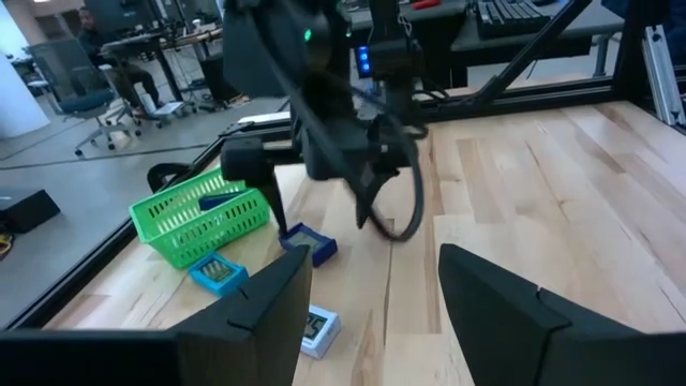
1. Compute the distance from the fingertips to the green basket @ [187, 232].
0.326 meters
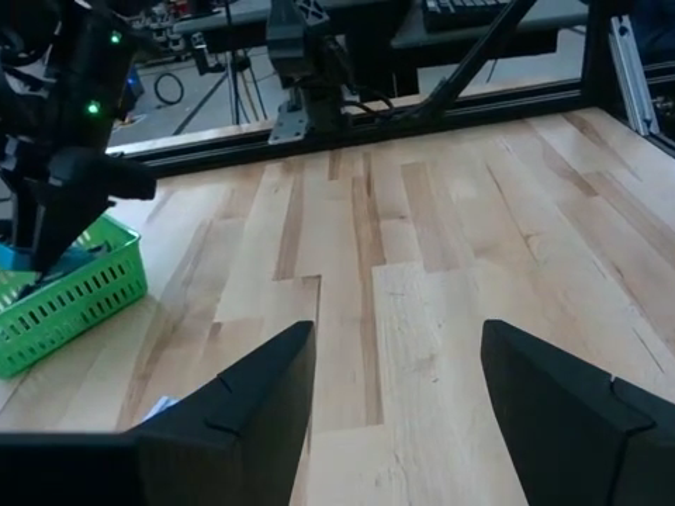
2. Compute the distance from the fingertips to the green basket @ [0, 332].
0.348 meters
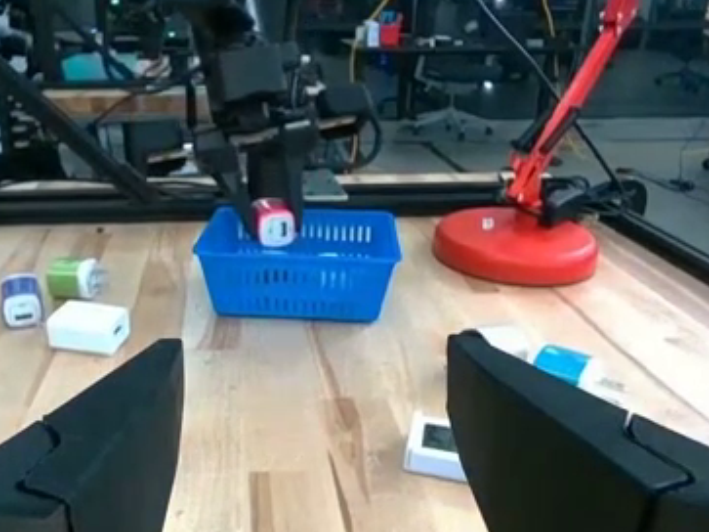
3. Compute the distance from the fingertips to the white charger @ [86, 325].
0.360 meters
